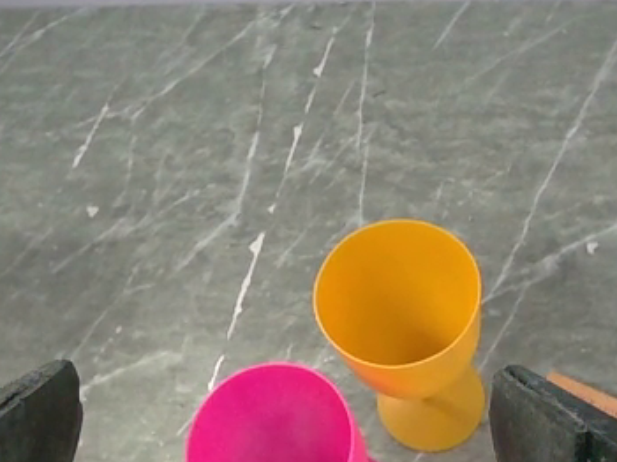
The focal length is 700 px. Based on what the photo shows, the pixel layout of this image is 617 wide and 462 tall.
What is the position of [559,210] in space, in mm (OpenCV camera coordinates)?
(191, -15, 528)

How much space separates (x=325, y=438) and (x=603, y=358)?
20.7 centimetres

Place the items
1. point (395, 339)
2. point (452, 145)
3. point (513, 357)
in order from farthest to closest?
point (452, 145)
point (513, 357)
point (395, 339)

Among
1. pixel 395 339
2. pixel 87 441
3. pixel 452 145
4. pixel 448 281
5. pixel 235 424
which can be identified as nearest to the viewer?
pixel 235 424

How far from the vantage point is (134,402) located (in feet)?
1.758

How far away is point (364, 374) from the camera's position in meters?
0.344

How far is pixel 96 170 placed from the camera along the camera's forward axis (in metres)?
0.685

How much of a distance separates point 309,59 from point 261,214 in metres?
0.178

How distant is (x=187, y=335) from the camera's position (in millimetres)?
556

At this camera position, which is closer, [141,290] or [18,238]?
[141,290]

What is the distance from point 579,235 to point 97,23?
0.578m

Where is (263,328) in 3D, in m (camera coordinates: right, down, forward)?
(-0.035, 0.077, 0.541)

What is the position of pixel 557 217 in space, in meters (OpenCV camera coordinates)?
(0.189, -0.010, 0.526)

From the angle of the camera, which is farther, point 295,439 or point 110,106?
point 110,106

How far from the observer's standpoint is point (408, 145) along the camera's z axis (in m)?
0.599

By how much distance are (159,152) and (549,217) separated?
1.187 ft

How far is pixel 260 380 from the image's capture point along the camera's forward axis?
0.346 metres

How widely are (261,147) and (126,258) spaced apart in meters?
0.158

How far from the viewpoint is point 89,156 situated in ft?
2.284

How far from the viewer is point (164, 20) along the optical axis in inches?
30.59

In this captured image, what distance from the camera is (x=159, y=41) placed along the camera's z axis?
76.1cm

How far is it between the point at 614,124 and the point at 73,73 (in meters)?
0.550

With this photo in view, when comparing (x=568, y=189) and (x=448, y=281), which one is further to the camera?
(x=568, y=189)
